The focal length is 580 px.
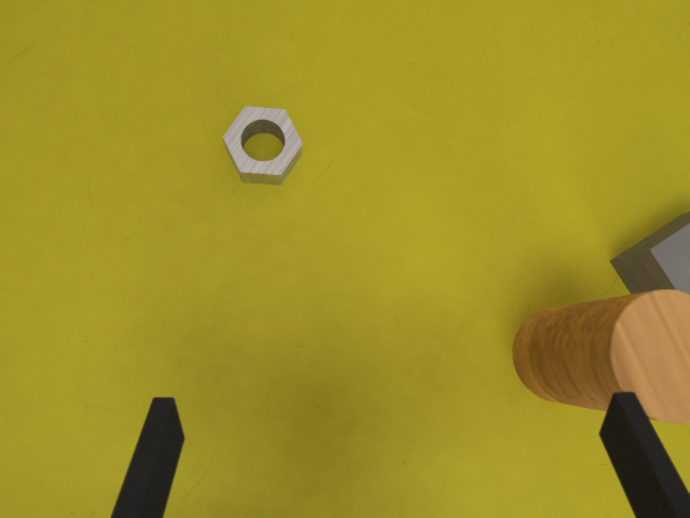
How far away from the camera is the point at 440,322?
0.282 m

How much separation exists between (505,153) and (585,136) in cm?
4.6

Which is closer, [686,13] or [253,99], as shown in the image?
[253,99]

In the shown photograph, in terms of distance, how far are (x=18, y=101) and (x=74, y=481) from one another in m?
0.178

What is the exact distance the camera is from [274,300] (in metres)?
0.275

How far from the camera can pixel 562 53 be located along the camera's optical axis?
31.3 centimetres

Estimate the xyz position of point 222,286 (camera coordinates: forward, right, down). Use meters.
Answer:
(0.273, -0.058, 0.013)

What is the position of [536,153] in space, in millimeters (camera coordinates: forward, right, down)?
(302, 99, -55)

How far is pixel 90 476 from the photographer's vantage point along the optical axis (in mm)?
254

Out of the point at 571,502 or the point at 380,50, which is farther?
the point at 380,50

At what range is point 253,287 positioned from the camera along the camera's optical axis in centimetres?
27.5

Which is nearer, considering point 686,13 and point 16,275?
point 16,275

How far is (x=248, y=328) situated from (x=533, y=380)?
0.438 feet

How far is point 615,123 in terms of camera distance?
12.18 inches

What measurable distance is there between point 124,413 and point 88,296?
56 mm

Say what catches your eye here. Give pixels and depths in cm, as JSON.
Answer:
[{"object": "cylinder", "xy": [610, 353], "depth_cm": 19.9}, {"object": "nut", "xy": [259, 125], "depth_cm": 27.8}]

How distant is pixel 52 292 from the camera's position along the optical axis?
10.42 inches

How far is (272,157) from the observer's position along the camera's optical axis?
0.286 meters
